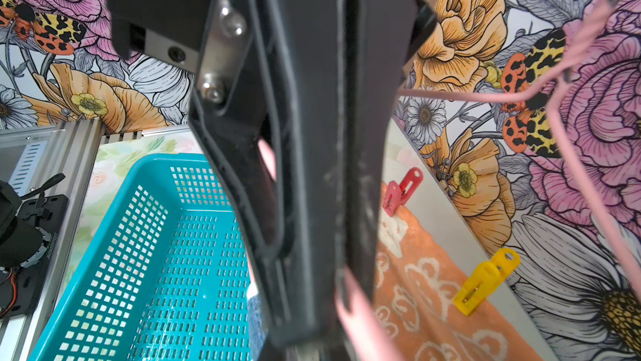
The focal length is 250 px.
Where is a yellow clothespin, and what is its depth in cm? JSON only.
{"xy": [490, 274], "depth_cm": 15.5}
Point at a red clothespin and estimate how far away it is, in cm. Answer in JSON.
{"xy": [396, 196], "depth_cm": 21.1}
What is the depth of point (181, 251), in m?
0.423
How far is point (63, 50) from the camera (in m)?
0.476
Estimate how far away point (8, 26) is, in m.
0.432
